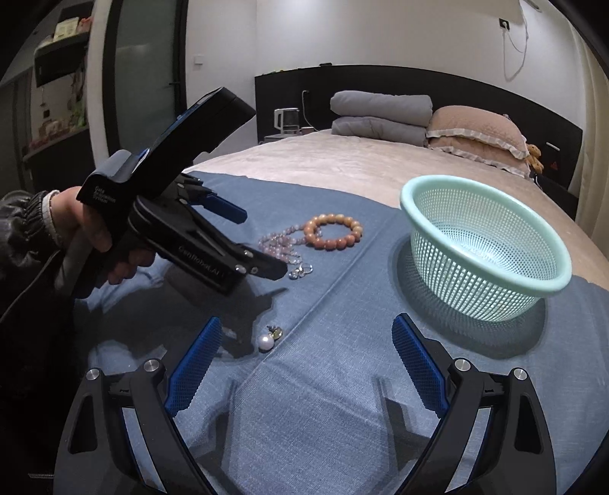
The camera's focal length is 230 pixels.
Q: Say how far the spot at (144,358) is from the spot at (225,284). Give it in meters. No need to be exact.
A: 0.10 meters.
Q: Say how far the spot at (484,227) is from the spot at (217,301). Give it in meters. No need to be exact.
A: 0.33 meters.
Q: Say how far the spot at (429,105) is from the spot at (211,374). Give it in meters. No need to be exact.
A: 1.52 meters.
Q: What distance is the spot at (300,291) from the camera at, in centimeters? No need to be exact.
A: 20 centimeters.
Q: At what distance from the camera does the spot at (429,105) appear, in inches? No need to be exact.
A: 40 inches.
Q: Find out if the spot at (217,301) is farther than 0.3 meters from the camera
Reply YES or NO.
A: NO.
